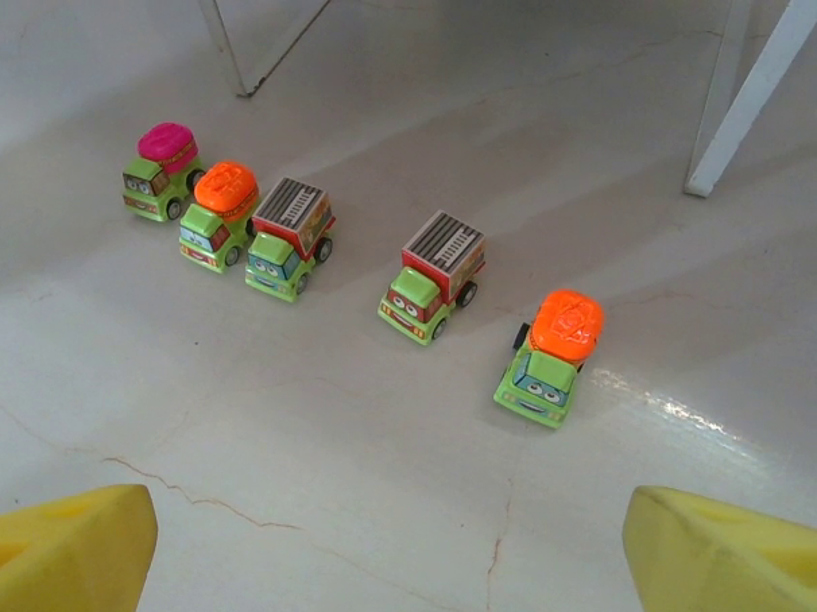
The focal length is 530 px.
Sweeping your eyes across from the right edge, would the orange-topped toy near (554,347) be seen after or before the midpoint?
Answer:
Before
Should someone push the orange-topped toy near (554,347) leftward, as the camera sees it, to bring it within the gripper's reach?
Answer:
Yes
